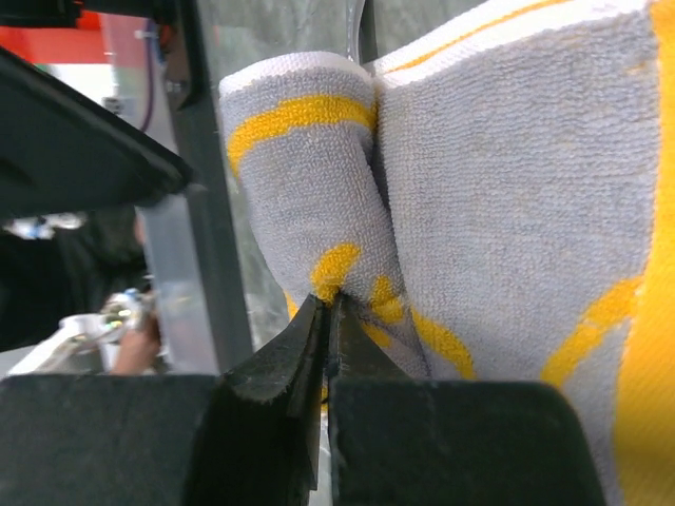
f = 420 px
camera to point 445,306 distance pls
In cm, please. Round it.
12 centimeters.

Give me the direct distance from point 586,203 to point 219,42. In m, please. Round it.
0.26 meters.

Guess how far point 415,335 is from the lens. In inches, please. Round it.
5 inches.

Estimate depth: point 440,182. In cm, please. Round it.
12 centimeters.

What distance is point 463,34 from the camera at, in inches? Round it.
4 inches.

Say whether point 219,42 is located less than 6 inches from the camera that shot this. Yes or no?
No.

